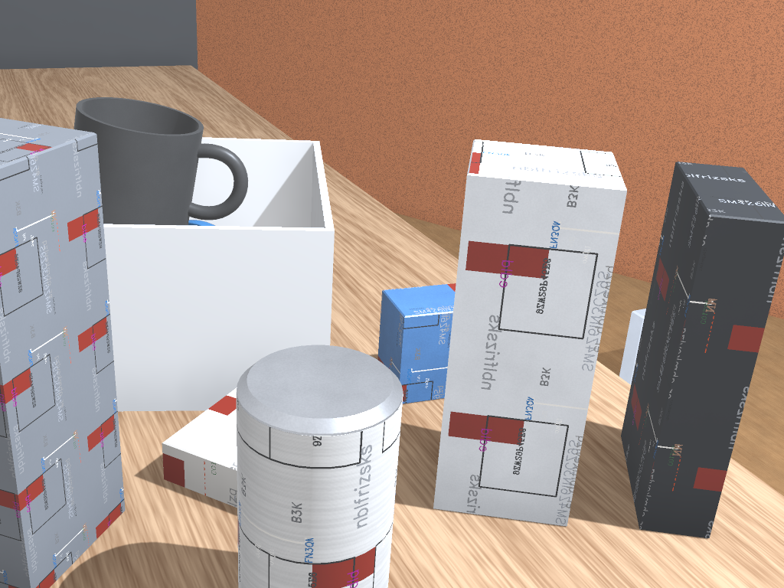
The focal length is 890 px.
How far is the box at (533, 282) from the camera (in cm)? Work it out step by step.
True size ≈ 19.5 cm
Opposite edges: (503, 518), (551, 146)
Apparent size = √((551 − 503)² + (518 − 146)²) = 375 px
Distance = focal length × true size / apparent size = 890 × 19.5 / 375 = 46.3 cm
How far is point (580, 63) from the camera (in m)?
2.896
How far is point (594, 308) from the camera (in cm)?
41.6
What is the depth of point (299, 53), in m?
3.506
